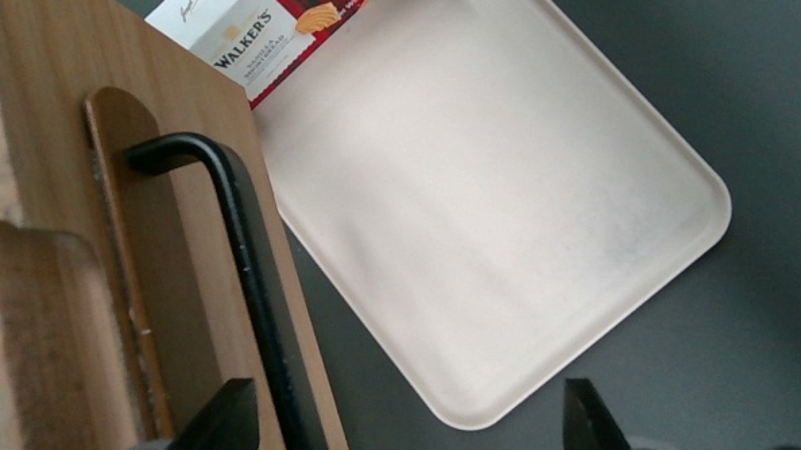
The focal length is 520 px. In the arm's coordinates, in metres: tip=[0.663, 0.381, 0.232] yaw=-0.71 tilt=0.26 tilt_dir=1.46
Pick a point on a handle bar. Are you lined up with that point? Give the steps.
Handle bar: at (258, 290)
Spot straight below the gripper: (475, 304)
Offset right in the image ≈ -0.048 m
Offset up in the image ≈ 0.030 m
Image right, in the arm's axes = (cos(yaw), sin(yaw)) = (cos(-0.71), sin(-0.71)) = (0.758, -0.652)
Image up, in the arm's axes = (-sin(yaw), cos(yaw)) = (0.652, 0.758)
Move = offset right × image right + offset up × image up = -0.048 × (0.758, -0.652) + 0.030 × (0.652, 0.758) = (-0.017, 0.054) m
Target = tip + move = (0.663, 0.381) + (-0.017, 0.054) = (0.646, 0.435) m
Distance to move = √((-0.017)² + 0.054²) = 0.057 m
Lined up (within 0.02 m)? 0.057 ≥ 0.02, so no
